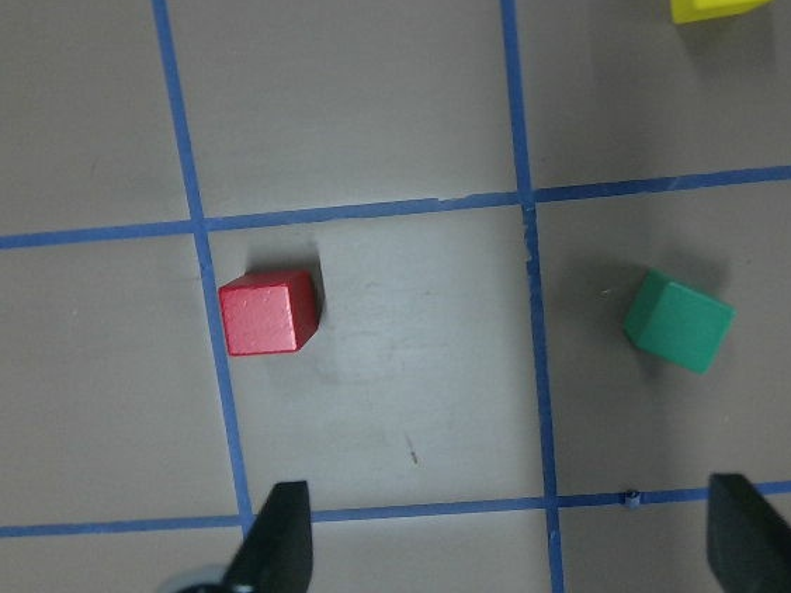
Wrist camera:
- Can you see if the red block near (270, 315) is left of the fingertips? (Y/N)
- Y
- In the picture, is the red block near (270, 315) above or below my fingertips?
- above
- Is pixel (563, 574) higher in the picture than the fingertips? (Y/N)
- N
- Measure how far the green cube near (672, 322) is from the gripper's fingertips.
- about 30.1 centimetres
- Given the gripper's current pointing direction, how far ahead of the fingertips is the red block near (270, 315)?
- about 27.5 centimetres
